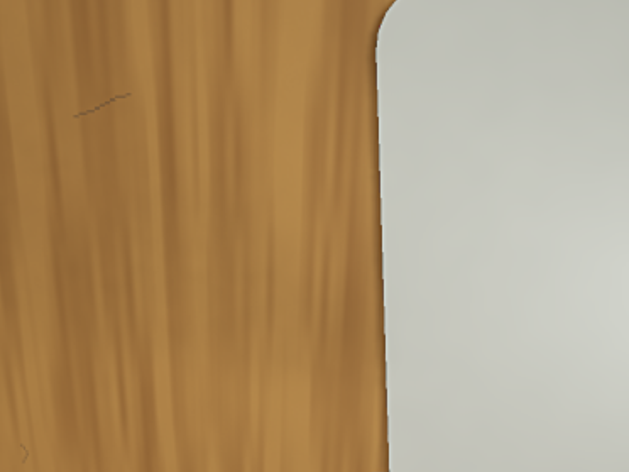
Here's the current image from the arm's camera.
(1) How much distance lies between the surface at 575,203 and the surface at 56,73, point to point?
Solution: around 10.8 cm
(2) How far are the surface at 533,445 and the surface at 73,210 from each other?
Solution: around 11.9 cm
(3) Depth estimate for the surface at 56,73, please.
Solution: around 13.6 cm
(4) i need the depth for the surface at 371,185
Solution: around 14.9 cm
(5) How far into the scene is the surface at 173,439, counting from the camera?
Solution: around 16.2 cm
